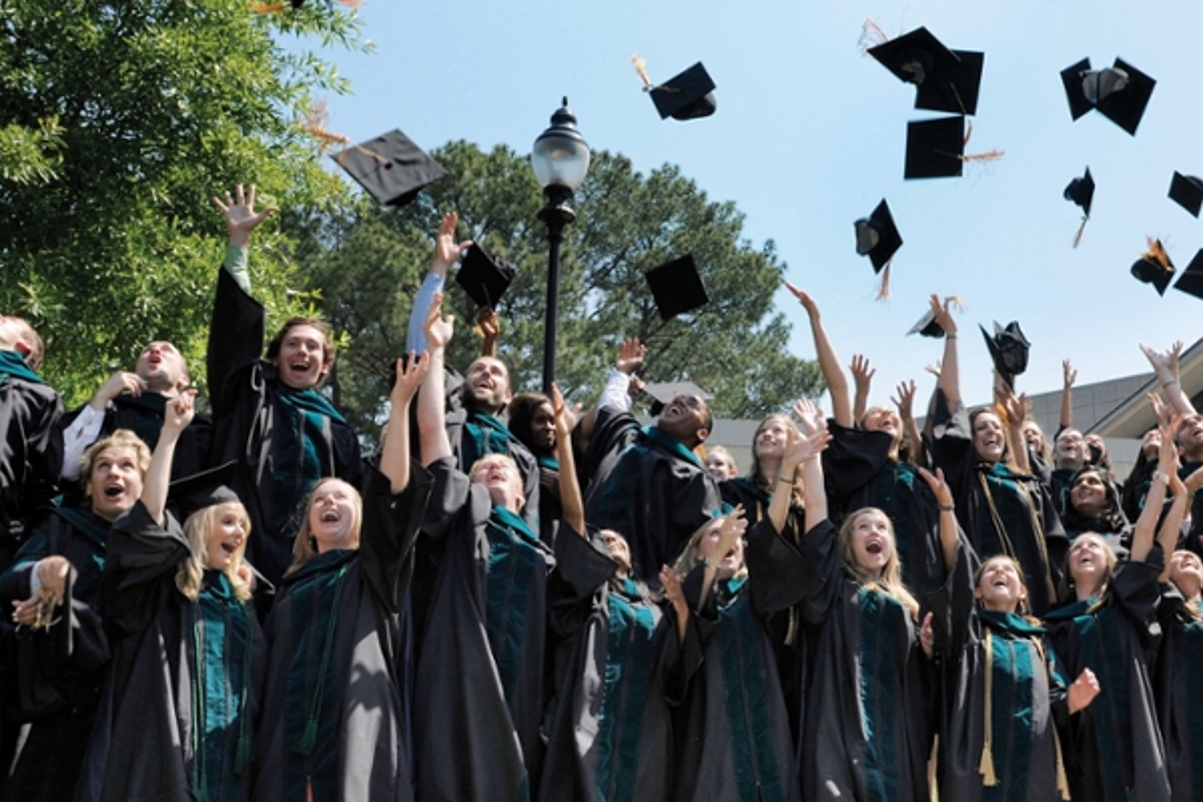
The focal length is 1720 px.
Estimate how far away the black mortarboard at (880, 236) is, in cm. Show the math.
Edges: (858, 218), (879, 272)
Physical span: about 30.4 cm
Span in pixels = sqrt((879 - 858)^2 + (272 - 218)^2) = 58 px
Depth = focal length * physical span / span in pixels = 1720 * 30.4 / 58 = 901.5 cm
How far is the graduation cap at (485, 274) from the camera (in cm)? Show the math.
Edges: (458, 261), (506, 294)
Physical span: about 25.2 cm
Span in pixels = sqrt((506 - 458)^2 + (294 - 261)^2) = 58 px
Depth = focal length * physical span / span in pixels = 1720 * 25.2 / 58 = 747.3 cm
